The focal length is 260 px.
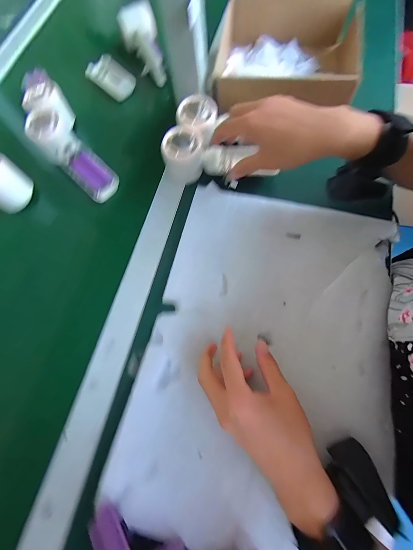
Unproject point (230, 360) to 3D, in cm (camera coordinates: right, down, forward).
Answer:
(2.3, 8.2, 24.6)

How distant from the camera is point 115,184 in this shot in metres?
0.40

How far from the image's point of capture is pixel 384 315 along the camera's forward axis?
28.9cm

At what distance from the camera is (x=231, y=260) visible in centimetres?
34.2

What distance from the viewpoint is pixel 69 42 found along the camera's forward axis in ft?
3.94

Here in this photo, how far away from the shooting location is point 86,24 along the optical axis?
3.719 ft

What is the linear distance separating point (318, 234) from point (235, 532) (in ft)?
1.11

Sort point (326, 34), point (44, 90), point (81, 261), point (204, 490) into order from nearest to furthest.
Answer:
point (204, 490)
point (44, 90)
point (326, 34)
point (81, 261)

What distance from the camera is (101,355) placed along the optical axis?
32.4 cm

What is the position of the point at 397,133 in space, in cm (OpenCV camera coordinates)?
(19.0, -14.1, 25.4)

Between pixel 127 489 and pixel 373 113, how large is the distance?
17.80 inches

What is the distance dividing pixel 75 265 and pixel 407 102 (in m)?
1.35

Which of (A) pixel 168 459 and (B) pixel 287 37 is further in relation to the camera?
(B) pixel 287 37

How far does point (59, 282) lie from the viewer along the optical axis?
60.4cm

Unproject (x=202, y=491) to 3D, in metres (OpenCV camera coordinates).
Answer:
(-0.004, 0.216, 0.254)

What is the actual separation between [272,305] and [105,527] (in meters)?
0.27

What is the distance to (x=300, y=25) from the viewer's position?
17.48 inches

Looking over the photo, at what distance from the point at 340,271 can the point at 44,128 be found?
47.4 centimetres

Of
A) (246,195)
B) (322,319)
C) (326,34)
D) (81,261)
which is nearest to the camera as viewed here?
(322,319)

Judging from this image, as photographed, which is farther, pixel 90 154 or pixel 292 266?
pixel 90 154

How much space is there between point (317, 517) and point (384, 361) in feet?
0.53

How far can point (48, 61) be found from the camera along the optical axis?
1256mm

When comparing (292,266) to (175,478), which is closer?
(175,478)
